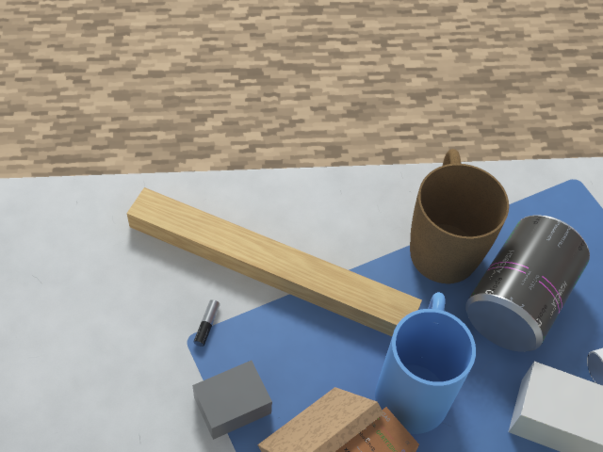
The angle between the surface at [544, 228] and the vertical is 71°.
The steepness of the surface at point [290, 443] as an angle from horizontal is 52°.
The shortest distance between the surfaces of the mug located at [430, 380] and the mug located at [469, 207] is 46 mm.
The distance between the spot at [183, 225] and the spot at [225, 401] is 183 mm.
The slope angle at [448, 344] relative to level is 90°.
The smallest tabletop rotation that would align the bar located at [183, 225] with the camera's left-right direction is 24°.
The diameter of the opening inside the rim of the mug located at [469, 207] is 77 mm.
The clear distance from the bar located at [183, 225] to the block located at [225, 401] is 87 mm.
